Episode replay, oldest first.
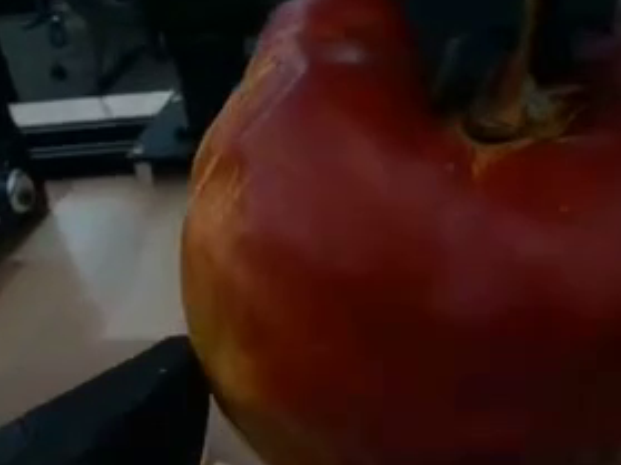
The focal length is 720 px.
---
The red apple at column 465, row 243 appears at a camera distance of 6.8 centimetres.
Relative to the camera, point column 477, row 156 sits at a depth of 7.2 centimetres.
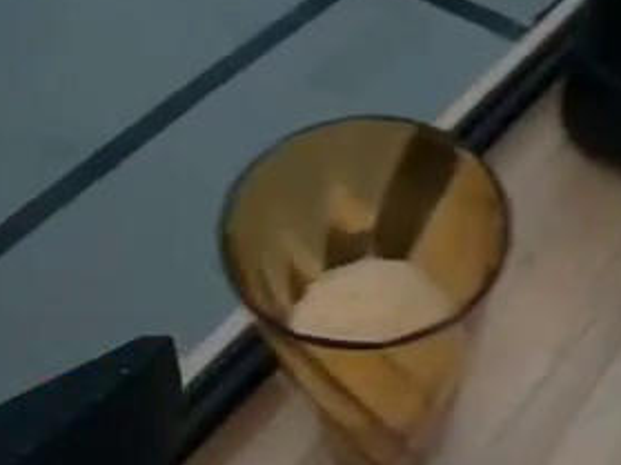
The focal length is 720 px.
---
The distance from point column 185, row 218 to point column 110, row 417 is 153.8 centimetres.
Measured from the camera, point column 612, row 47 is 36.8 centimetres away.
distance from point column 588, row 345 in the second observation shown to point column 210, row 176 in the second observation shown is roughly 138.3 centimetres
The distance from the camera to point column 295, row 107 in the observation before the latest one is 7.6 centimetres.
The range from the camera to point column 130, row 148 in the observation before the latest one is 57.1 centimetres.
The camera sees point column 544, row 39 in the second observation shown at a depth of 44.8 centimetres.
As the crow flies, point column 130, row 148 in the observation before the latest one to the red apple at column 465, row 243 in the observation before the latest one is 53.0 centimetres.
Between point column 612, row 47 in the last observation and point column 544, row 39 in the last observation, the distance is 8.5 centimetres.
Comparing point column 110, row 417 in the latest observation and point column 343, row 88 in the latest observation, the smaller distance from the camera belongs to point column 110, row 417 in the latest observation.
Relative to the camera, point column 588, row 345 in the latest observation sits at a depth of 34.8 centimetres.
